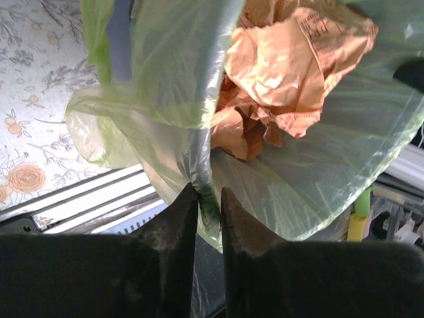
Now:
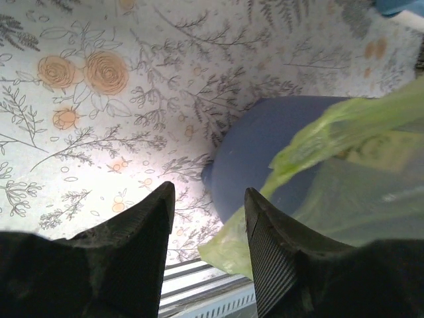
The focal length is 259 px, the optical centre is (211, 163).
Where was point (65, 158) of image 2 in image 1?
out of view
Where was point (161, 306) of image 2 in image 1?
[111, 210]
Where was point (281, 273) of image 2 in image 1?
on the gripper
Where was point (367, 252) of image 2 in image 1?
on the gripper
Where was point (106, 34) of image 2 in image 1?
out of view
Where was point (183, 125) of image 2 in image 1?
[42, 34]
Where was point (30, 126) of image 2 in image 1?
out of view
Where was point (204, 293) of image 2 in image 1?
[153, 193]
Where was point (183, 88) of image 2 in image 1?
out of view
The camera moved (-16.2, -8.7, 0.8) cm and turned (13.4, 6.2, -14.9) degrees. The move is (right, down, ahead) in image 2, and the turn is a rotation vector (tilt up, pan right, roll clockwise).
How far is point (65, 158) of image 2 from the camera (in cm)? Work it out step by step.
In image 1: out of view, so can't triangulate
Depth by eye ≈ 24.4 cm
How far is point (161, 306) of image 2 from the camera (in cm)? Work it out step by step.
In image 1: (111, 210)
Lens distortion: small
Without the rotation = (111, 210) rotated by (-13.4, -6.2, 14.9) degrees = (51, 245)
Disparity in x = 51 − 161 = -110 px
Pixels from centre = 51 − 211 = -160 px
Depth = (focal length × move right − pixels from centre × move ahead) / disparity = (259 × (-16.2) − (-160) × 0.8) / (-110) = (-4195.8 − (-128)) / (-110) = -4067.8 / (-110) = 37.0 cm
